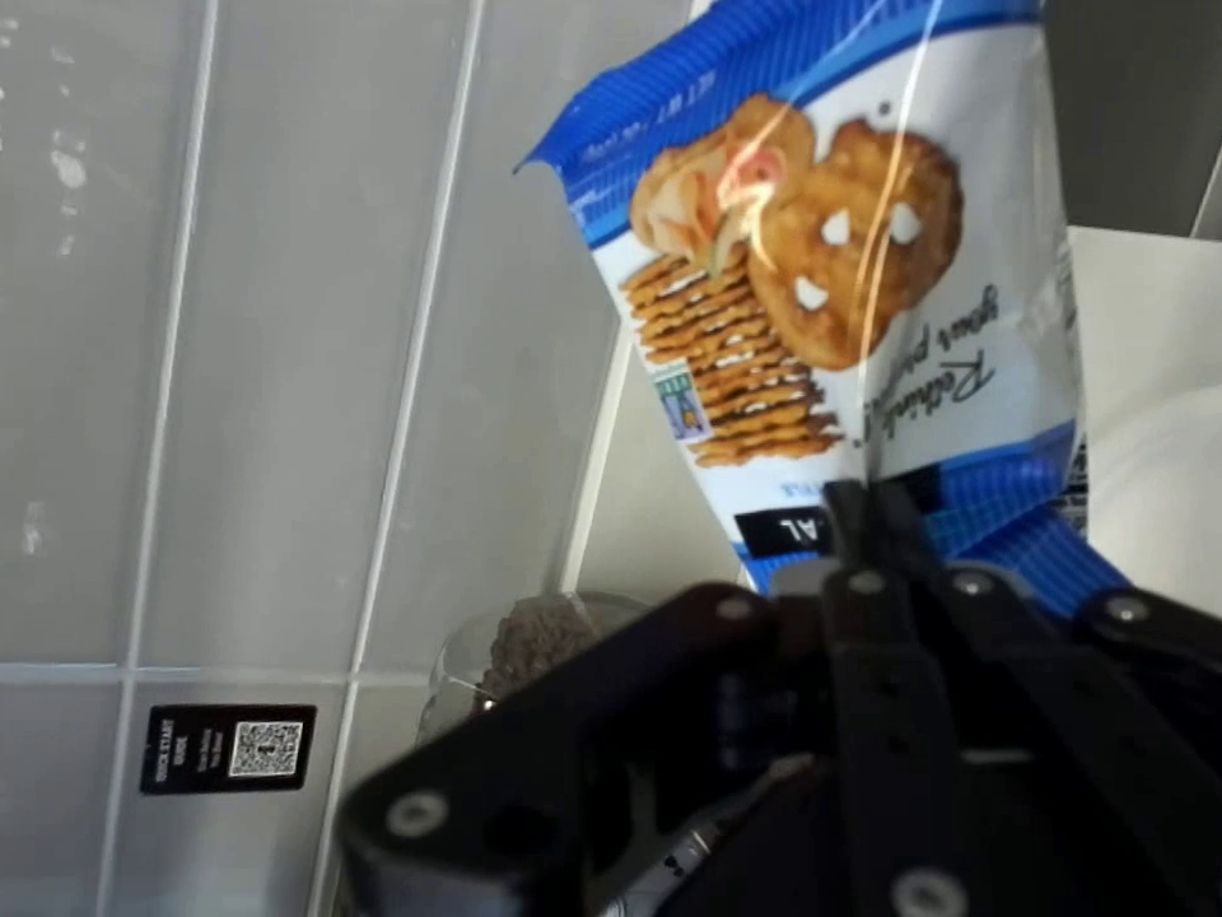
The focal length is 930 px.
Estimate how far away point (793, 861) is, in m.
0.082
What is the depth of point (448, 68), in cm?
42.2
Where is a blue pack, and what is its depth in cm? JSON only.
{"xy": [807, 167], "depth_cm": 14.3}
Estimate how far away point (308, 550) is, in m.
0.462
